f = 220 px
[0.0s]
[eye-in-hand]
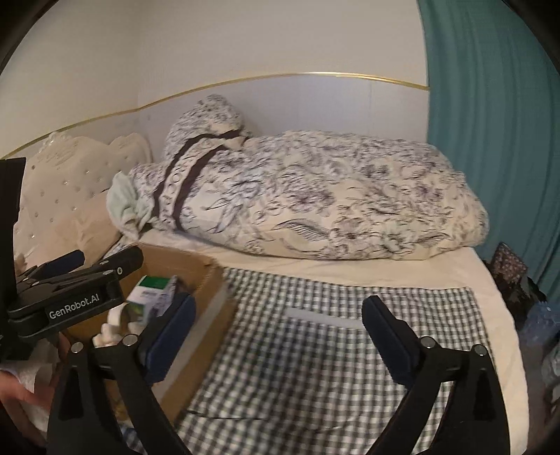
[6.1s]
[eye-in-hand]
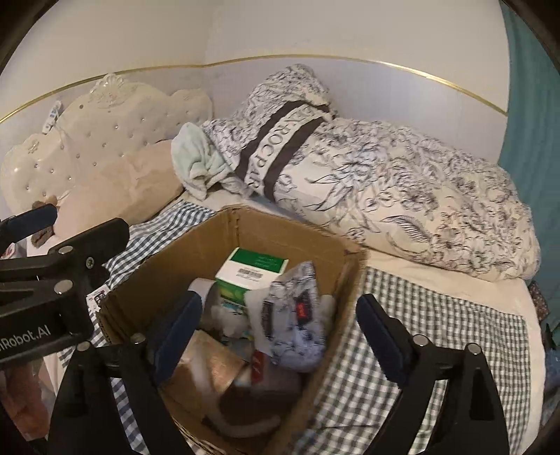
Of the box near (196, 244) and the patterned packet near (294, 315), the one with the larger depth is the box.
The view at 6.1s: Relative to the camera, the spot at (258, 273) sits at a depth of 0.318 m.
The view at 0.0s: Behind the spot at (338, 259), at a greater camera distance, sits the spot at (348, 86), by 0.352 m.
